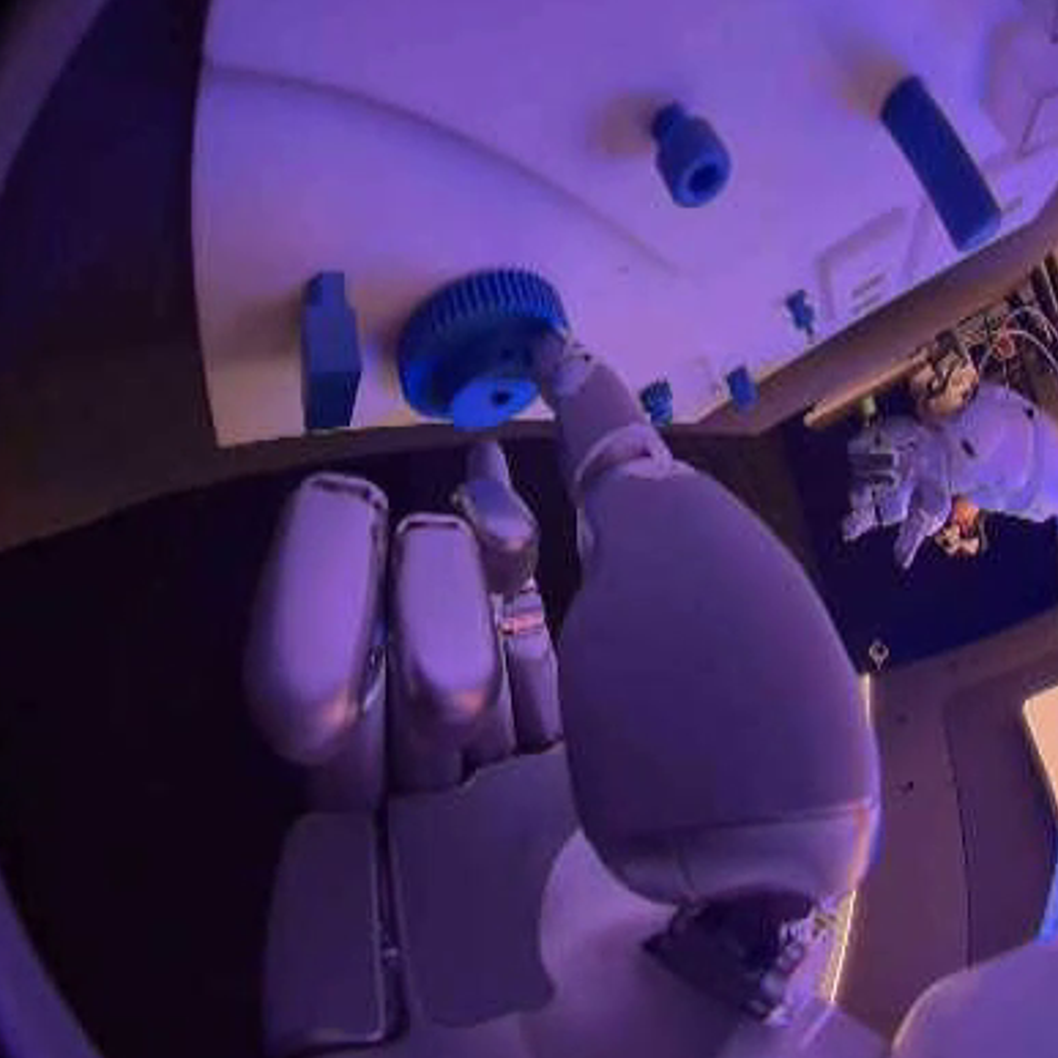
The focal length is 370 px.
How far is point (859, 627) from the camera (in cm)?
214.9
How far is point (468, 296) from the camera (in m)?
0.093
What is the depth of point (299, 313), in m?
0.075
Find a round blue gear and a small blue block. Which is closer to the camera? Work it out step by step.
Round blue gear: at (468, 351), depth ≈ 10.3 cm
Small blue block: at (332, 356), depth ≈ 6.7 cm
Compare the depths: 6.7 < 10.3
Answer: small blue block
